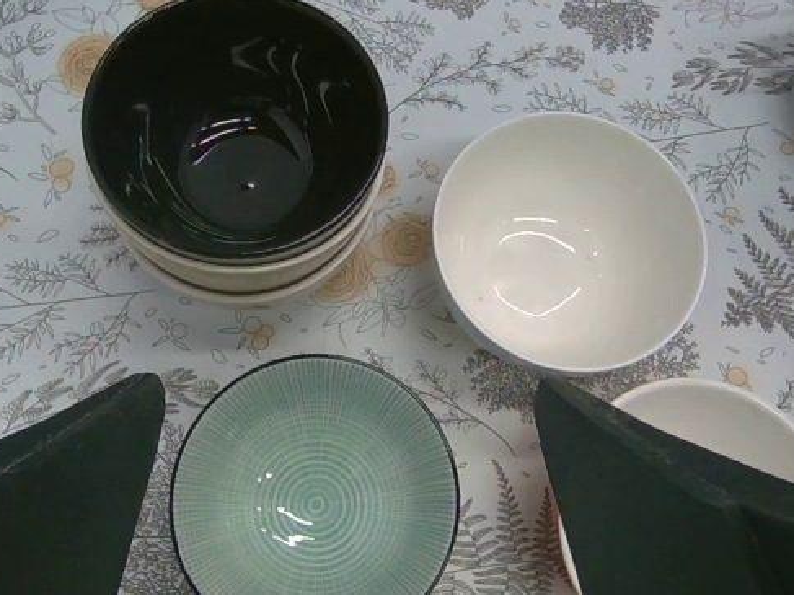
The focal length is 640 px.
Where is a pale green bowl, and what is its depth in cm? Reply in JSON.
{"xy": [313, 489], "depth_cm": 29.8}
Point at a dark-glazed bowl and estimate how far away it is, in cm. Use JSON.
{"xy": [233, 123], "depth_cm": 27.6}
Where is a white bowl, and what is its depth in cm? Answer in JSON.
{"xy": [568, 227], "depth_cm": 31.3}
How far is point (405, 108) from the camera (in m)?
0.36
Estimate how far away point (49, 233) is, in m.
0.33
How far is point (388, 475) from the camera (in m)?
0.29
